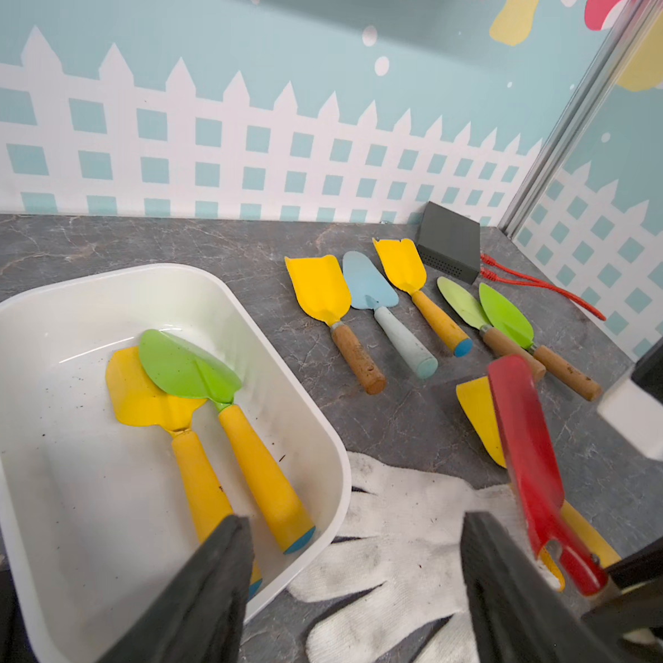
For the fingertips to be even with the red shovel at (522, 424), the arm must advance 9.3 centimeters.
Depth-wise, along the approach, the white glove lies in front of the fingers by 13.5 centimeters.
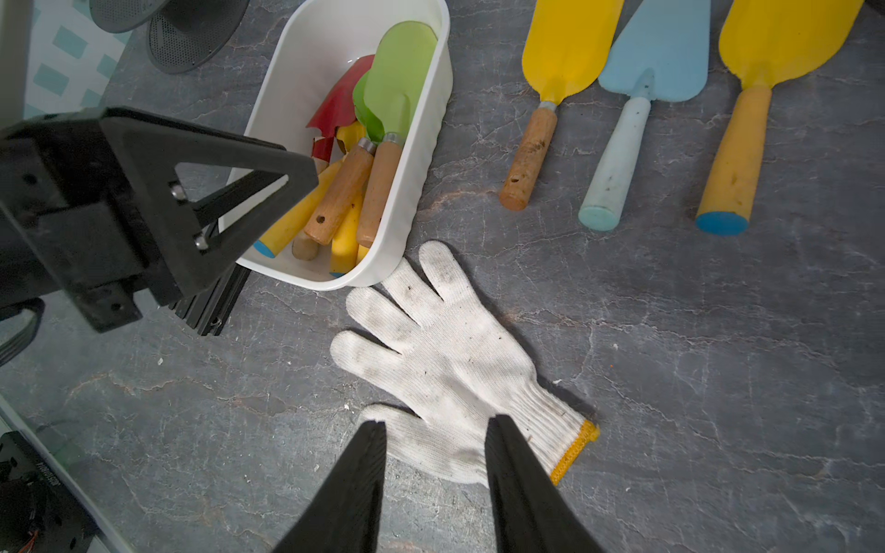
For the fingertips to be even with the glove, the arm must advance 12.5 centimeters.
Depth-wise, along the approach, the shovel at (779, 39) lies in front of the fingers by 20.3 centimeters.
